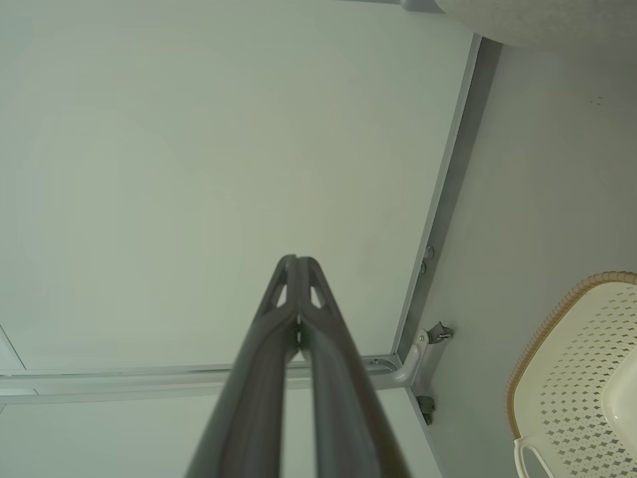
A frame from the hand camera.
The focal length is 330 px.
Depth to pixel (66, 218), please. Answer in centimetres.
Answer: 68.2
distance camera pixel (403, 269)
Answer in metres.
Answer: 0.917
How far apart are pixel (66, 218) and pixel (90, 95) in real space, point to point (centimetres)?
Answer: 28.5
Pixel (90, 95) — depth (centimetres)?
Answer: 58.4
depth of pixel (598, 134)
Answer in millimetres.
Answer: 500
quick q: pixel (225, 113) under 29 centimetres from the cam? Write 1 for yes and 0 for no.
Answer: 0
